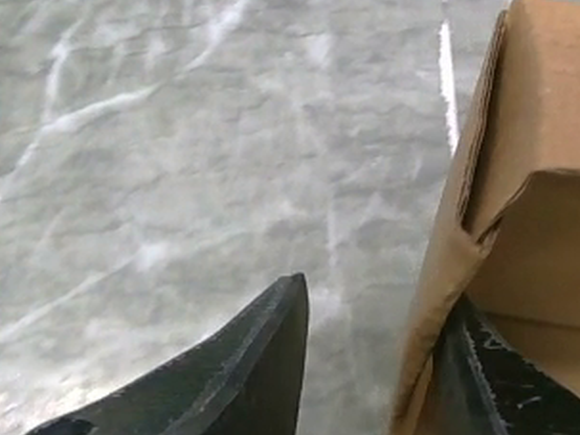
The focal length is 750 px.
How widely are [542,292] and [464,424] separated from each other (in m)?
0.091

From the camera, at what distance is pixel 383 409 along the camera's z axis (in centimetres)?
18.5

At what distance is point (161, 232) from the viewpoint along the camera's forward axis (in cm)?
19.8

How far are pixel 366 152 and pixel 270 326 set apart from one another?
0.323ft

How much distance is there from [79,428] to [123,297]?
0.114m

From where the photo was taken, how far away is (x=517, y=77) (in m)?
0.121

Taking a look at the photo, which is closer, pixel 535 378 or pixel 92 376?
pixel 535 378

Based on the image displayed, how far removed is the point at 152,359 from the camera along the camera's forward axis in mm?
188

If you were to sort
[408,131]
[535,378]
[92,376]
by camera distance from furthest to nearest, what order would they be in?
[408,131] → [92,376] → [535,378]

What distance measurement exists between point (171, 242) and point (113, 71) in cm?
5.2

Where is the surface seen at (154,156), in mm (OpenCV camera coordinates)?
(-35, -16, 205)

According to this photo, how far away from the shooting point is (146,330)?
0.190 m

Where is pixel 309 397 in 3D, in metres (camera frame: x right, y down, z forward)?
(0.005, 0.044, 0.185)

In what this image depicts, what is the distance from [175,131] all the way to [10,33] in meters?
0.053

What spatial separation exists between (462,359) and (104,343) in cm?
11.2

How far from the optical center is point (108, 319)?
191 millimetres

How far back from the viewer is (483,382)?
0.090 m

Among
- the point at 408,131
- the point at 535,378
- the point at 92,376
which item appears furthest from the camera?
the point at 408,131

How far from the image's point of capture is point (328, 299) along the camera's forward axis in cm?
19.3

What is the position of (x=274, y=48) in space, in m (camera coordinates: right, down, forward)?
(-0.004, -0.048, 0.217)

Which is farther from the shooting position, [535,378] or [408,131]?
[408,131]

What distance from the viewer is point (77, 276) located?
7.66 inches
